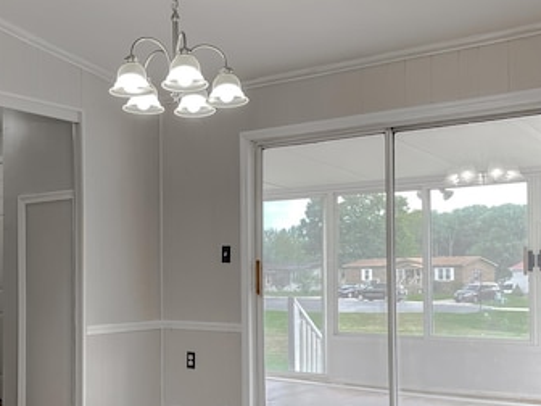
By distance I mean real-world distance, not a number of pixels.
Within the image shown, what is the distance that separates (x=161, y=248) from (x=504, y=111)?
8.75ft

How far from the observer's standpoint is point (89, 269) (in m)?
5.33

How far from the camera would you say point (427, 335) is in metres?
4.97

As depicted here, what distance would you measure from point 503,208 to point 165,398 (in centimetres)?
287

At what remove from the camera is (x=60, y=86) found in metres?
5.26

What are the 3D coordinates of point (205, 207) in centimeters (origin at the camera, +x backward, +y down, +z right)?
(-579, 3, -49)

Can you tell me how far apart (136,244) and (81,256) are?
0.55 meters

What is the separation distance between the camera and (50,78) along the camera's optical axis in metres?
5.19

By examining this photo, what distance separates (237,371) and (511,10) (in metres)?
2.95

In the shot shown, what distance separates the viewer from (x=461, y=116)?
4931mm

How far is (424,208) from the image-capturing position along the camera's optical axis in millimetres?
5045

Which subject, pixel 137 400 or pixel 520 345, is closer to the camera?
pixel 520 345

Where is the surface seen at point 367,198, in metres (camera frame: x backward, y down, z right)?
(-5.25, -0.02, 0.64)

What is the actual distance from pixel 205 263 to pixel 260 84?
1372 millimetres

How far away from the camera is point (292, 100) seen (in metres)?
5.52

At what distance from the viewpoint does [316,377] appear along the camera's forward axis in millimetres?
5371

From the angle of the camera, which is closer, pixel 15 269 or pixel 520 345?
pixel 520 345

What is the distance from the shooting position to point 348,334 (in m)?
5.25

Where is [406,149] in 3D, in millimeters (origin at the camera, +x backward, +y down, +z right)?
(-5153, -344, 871)

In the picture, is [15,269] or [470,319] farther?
[15,269]

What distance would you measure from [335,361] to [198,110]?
247 cm
